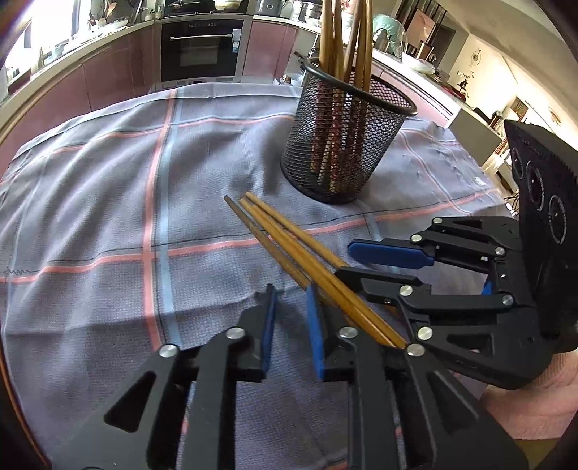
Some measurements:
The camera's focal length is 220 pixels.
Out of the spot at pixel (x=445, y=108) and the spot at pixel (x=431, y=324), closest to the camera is the spot at pixel (x=431, y=324).
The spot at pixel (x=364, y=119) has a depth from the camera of 12.0 centimeters.
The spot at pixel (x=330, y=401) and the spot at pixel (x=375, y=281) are 7.7 centimeters apart.
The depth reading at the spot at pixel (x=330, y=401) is 9.9 centimeters.
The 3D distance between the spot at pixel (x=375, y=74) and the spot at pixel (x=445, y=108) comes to 42.3 centimeters.
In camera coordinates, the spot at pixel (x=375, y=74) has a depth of 78.9 centimeters.
